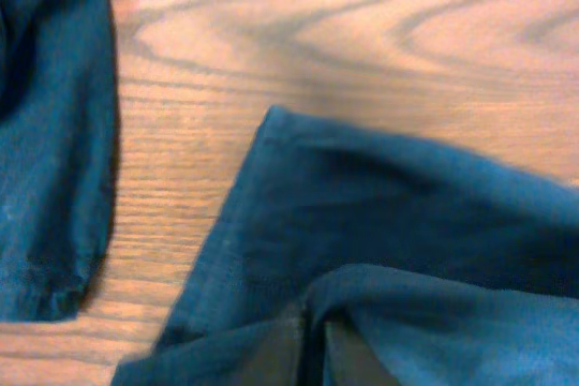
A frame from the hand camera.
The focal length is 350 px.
Going by the hand-eye camera, the hand must shift toward the cloth near (40,48) up.
Lining my fingers up with the cloth near (40,48) takes a sideways move of 0.162 meters to the left.
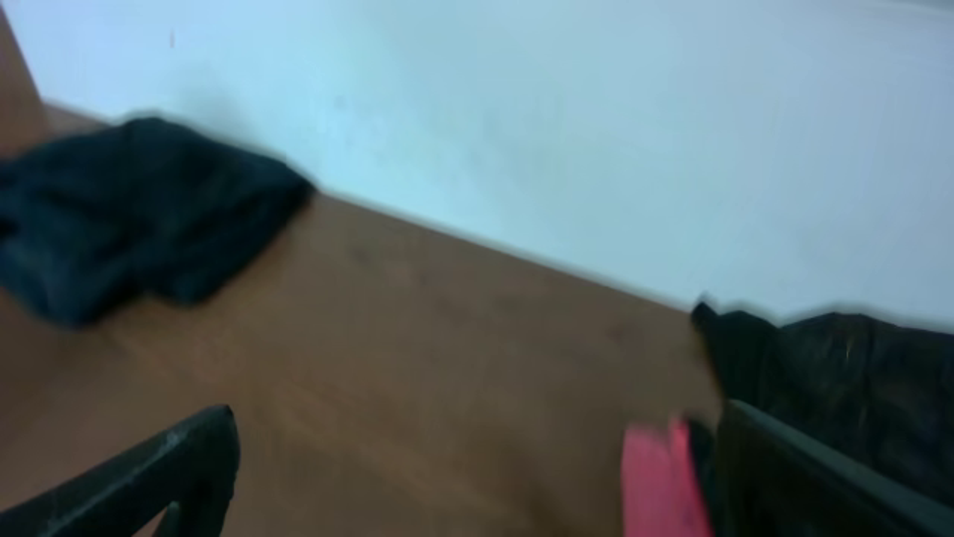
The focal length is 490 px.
Going by the hand-eye camera, the hand must shift toward the red-pink garment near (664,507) down.
Lining my fingers up with the red-pink garment takes a sideways move of 0.155 meters to the right.
